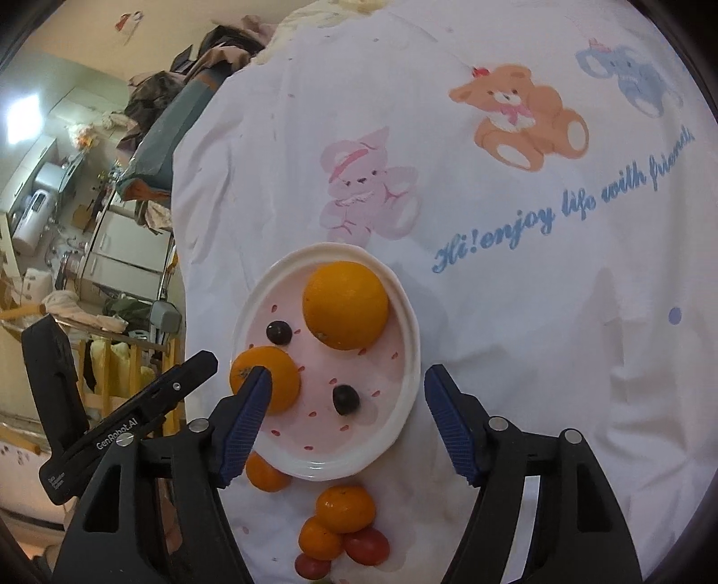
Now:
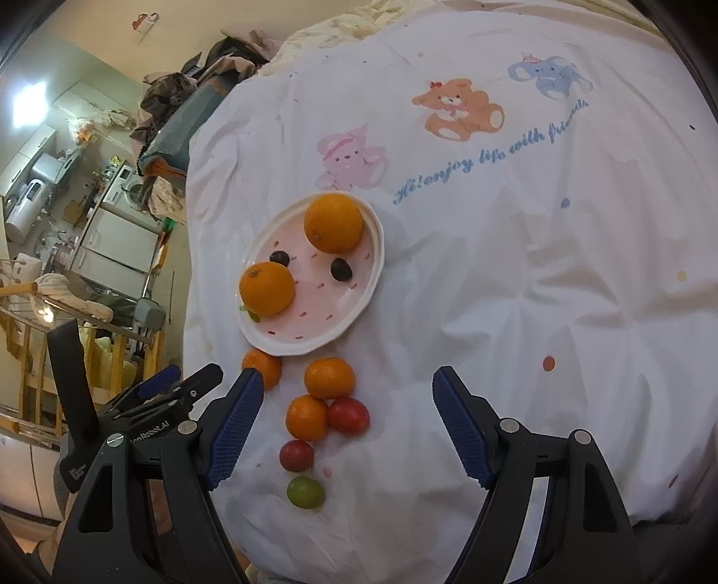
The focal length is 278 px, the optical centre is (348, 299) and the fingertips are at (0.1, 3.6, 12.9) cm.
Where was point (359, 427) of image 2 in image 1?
[378, 561]
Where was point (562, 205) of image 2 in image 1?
[671, 318]
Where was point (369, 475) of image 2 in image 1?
out of view
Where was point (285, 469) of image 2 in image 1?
[300, 576]
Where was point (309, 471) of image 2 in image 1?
[325, 578]
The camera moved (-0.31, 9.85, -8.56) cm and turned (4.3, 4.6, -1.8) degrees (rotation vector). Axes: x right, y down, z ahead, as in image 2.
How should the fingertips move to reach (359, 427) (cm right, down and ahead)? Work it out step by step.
Match in image 1: (378, 561)
Lens distortion: too large to triangulate
Depth by eye ≈ 20.4 cm
Right of the camera ≈ 0.9 cm
Down from the camera ≈ 10.2 cm
Offset = (right, down, depth) − fingertips = (0.9, 10.2, 20.4) − (0.1, 3.6, 12.9) = (0.8, 6.6, 7.5) cm
Is that point where the fingertips would close? no
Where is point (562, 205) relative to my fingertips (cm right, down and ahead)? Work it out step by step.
Match in image 1: (671, 318)
Lens distortion: too large to triangulate
Depth by eye ≈ 17.3 cm
Right of the camera ≈ 18.2 cm
Down from the camera ≈ -7.9 cm
Offset = (right, down, depth) − fingertips = (18.2, -7.9, 17.3) − (0.1, 3.6, 12.9) = (18.1, -11.5, 4.4) cm
Is that point where the fingertips would close? no
